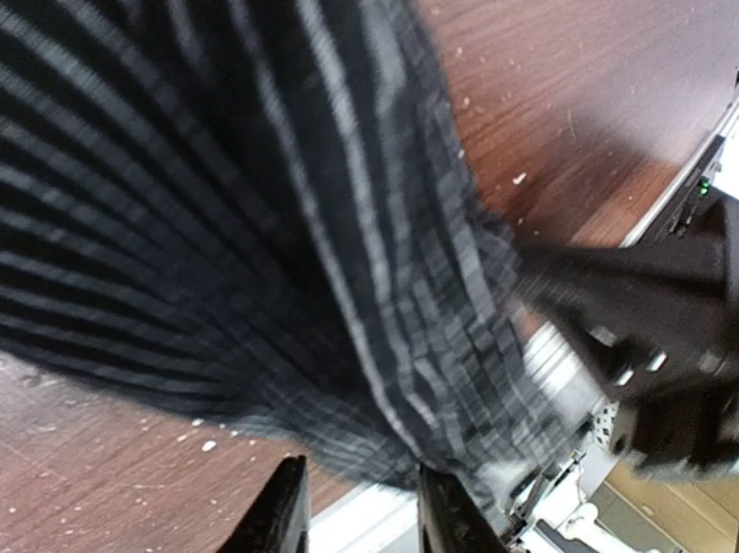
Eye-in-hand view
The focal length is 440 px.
The separation between the fingertips and the striped fabric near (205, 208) measures 6.9cm.
